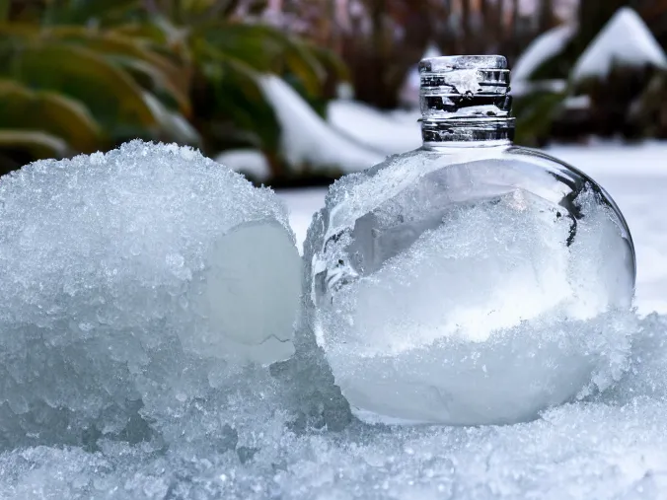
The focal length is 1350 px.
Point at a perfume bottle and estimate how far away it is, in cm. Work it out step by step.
Location: (468, 268)
Opposite edges: (447, 422), (494, 55)
Span in pixels = √((494 - 447)² + (422 - 55)²) = 370 px
True span ≈ 9.5 cm
Distance from the camera = focal length × true span / span in pixels = 1350 × 9.5 / 370 = 34.7 cm
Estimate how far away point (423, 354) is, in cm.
33.7
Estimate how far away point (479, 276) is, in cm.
33.9
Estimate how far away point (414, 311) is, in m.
0.340
